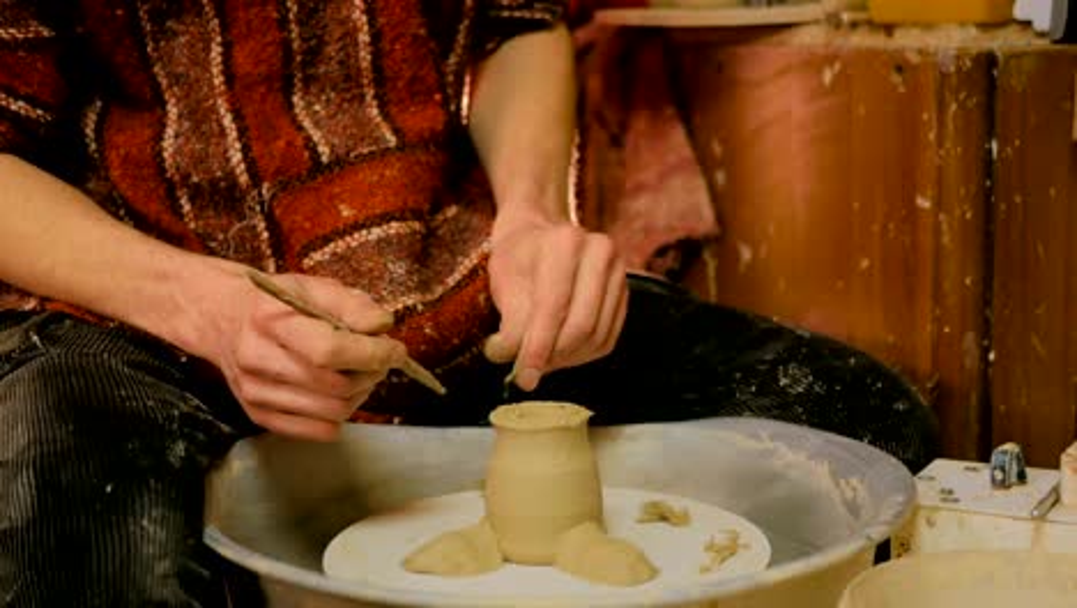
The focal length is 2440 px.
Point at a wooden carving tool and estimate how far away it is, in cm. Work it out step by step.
Location: (337, 323)
Edges: (247, 272), (445, 390)
Size in the image = sqrt((445 - 247)**2 + (390 - 272)**2) = 230 px
True size ~ 14.6 cm
Depth = focal length * true size / size in the image = 2440 * 14.6 / 230 = 154.9 cm
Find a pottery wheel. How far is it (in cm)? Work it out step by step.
Location: (622, 512)
Edges: (323, 558), (769, 544)
Size in the image = sqrt((769 - 323)**2 + (558 - 544)**2) = 446 px
True size ~ 29.5 cm
Depth = focal length * true size / size in the image = 2440 * 29.5 / 446 = 161.4 cm
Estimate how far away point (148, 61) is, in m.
1.79
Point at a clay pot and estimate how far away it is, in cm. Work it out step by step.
Location: (539, 477)
Edges: (532, 563), (548, 401)
Size in the image = sqrt((548 - 532)**2 + (563 - 401)**2) = 163 px
True size ~ 10.4 cm
Depth = focal length * true size / size in the image = 2440 * 10.4 / 163 = 155.7 cm
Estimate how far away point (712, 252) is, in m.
2.44
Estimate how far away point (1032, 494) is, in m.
1.62
